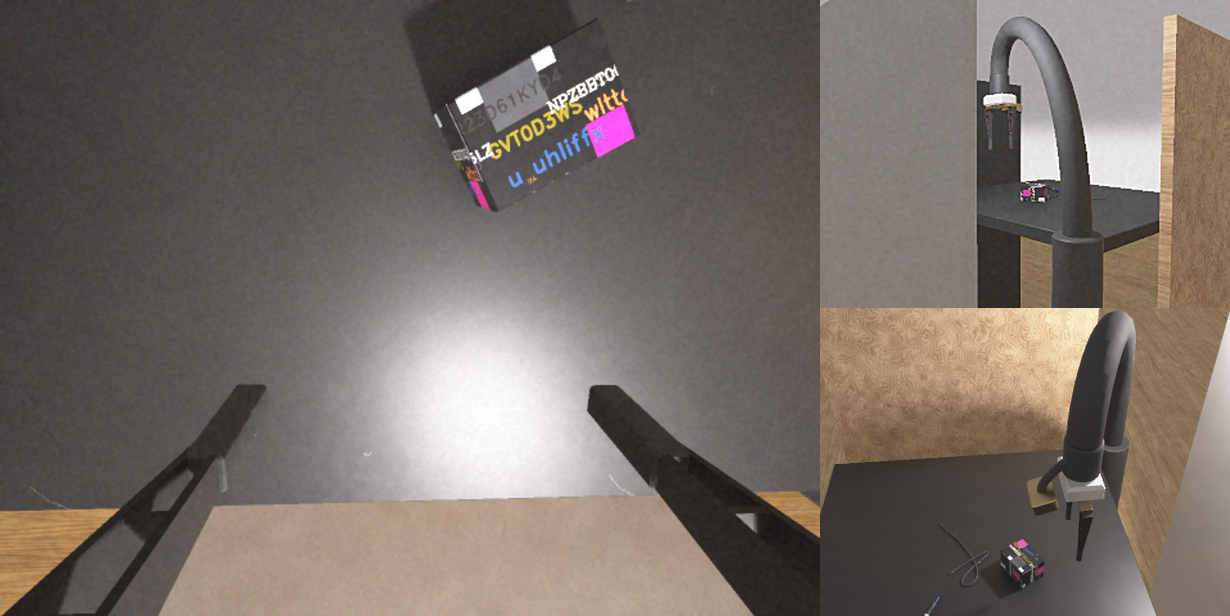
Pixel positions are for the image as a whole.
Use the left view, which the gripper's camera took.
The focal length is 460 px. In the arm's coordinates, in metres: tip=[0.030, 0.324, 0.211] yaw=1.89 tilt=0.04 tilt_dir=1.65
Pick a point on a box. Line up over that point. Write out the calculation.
Box: at (538, 119)
Spot straight below the gripper: (398, 274)
Offset right in the picture ~ 0.057 m
Offset up in the picture ~ 0.078 m
Picture right, in the arm's axes = (cos(yaw), sin(yaw)) = (cos(1.89), sin(1.89)) = (-0.314, 0.949)
Picture up, in the arm's axes = (-sin(yaw), cos(yaw)) = (-0.949, -0.314)
Move = offset right * picture right + offset up * picture up = 0.057 * (-0.314, 0.949) + 0.078 * (-0.949, -0.314) = (-0.092, 0.030) m
Target = tip + move = (0.030, 0.324) + (-0.092, 0.030) = (-0.062, 0.354) m
Distance to move = sqrt((-0.092)**2 + 0.030**2) = 0.097 m
Lined up already (within 0.02 m)? 0.097 >= 0.02, so no
